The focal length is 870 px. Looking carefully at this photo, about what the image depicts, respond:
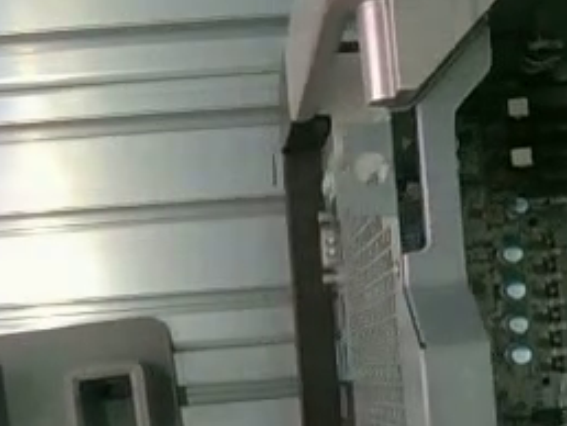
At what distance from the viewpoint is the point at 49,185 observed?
375mm

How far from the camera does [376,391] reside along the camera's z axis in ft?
0.873

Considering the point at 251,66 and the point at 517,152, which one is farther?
the point at 251,66

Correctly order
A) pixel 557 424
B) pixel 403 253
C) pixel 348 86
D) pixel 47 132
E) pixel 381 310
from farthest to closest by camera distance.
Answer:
1. pixel 47 132
2. pixel 557 424
3. pixel 348 86
4. pixel 381 310
5. pixel 403 253

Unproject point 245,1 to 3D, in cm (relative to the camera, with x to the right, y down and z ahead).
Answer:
(-1.7, -9.1, 39.5)

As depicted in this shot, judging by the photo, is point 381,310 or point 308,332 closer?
point 381,310

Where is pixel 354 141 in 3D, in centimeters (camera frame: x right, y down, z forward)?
(1.8, -1.8, 22.8)

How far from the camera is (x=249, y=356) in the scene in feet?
1.205

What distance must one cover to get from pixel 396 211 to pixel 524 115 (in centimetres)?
15.8

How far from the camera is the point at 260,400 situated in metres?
0.364

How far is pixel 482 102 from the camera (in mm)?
372

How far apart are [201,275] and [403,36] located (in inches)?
7.01

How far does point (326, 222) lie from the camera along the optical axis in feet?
1.154

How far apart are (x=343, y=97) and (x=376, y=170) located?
9.3 cm

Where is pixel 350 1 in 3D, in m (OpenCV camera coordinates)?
(0.017, -0.052, 0.229)

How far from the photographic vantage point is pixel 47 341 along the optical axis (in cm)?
35.7

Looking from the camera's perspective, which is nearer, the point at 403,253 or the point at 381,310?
the point at 403,253

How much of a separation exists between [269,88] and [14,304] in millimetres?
144

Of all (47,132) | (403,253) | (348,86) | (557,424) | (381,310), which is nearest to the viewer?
(403,253)

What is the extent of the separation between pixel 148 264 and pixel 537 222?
163 mm

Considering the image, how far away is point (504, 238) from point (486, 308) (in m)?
0.030

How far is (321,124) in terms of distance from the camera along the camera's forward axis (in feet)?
1.085

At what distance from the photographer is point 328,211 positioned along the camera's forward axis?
0.353 meters
